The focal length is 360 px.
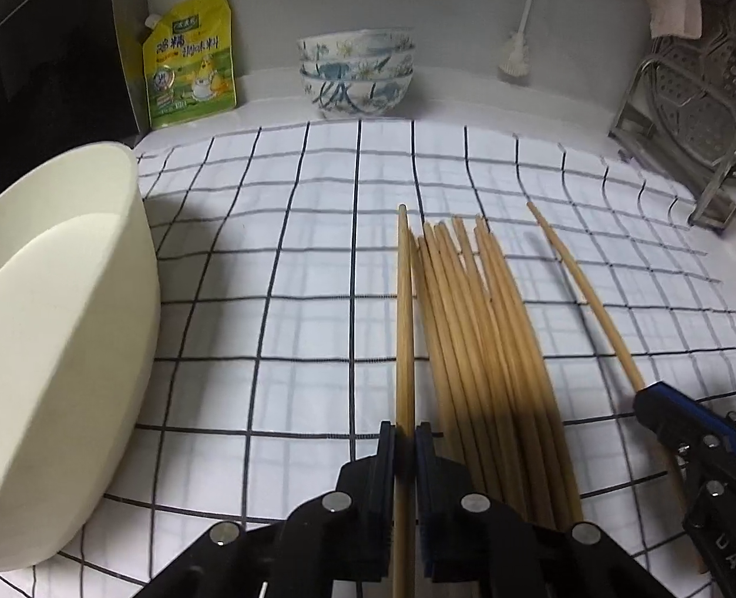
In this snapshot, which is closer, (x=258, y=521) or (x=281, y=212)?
(x=258, y=521)

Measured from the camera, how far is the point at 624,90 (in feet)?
1.218

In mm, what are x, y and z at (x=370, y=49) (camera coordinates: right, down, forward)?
(-4, -227, 268)

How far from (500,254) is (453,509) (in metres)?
0.181

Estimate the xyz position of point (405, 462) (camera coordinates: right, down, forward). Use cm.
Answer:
(1.2, 5.4, 11.0)

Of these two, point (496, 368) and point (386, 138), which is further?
point (386, 138)

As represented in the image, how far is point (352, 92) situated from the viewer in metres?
0.301

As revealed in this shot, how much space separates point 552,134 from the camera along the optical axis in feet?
1.270

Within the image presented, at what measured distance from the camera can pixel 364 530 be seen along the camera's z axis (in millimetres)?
67

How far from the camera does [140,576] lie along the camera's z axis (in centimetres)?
9.9

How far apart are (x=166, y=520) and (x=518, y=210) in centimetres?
30.3

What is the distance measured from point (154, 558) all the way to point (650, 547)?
0.782 feet

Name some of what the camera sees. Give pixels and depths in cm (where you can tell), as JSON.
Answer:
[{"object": "checked cloth", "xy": [265, 313], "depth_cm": 19.1}, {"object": "cream basin", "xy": [53, 360]}]

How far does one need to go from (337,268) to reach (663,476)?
0.226m

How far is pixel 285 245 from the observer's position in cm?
22.5

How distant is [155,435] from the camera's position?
0.145 m

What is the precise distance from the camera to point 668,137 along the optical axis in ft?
1.013
